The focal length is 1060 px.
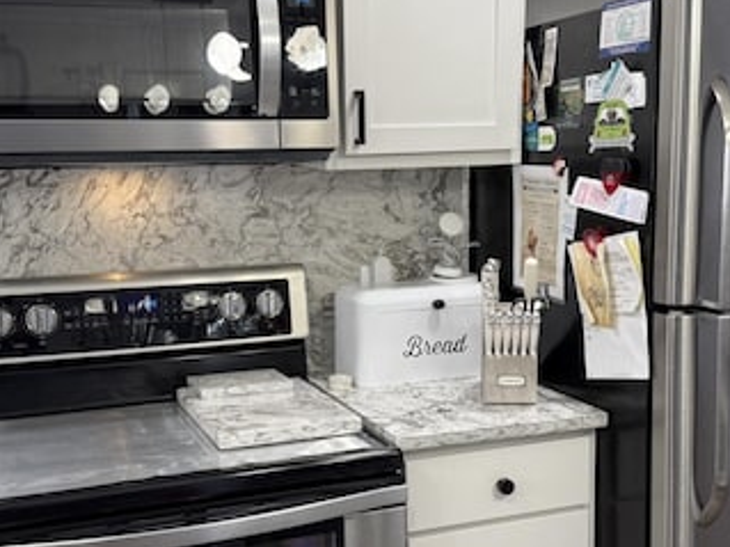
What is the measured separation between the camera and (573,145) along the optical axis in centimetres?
221

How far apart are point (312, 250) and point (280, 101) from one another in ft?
1.77

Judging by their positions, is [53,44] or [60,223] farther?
[60,223]

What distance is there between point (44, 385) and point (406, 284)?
83 cm

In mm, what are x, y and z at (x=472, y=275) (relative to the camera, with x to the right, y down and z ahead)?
(261, 6, 2572)

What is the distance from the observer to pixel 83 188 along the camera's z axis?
236 centimetres

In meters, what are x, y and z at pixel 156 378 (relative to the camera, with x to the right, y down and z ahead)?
(-0.45, 0.23, 2.30)

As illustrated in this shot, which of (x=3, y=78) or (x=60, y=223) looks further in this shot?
(x=60, y=223)

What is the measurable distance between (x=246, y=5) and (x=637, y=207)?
834mm

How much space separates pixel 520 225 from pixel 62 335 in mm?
1038

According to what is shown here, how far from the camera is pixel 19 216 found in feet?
7.62

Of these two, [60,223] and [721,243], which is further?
[60,223]

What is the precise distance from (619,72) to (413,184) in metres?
0.70

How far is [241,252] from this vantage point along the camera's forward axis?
2488mm

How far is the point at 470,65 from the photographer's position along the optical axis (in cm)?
228

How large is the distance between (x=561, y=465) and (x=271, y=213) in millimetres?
889

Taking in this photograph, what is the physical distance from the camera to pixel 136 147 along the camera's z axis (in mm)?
2011

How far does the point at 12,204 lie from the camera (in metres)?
2.32

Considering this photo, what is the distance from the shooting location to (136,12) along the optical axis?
1.98m

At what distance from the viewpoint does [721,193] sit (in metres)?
1.90

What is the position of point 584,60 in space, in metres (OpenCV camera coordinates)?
(0.45, -0.43, 2.17)
